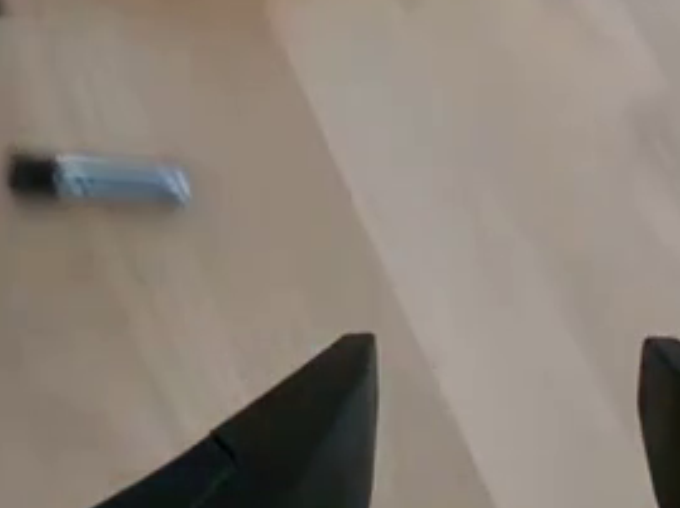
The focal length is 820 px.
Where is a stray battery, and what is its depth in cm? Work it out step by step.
Location: (64, 178)
Opposite edges: (8, 174), (187, 183)
Span in the image = sqrt((187 - 8)^2 + (183 - 174)^2) = 179 px
Actual span: about 4.4 cm
Depth = focal length * actual span / span in the image = 820 * 4.4 / 179 = 20.2 cm
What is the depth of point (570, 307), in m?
0.242
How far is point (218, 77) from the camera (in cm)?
23.9
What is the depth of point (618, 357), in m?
0.240
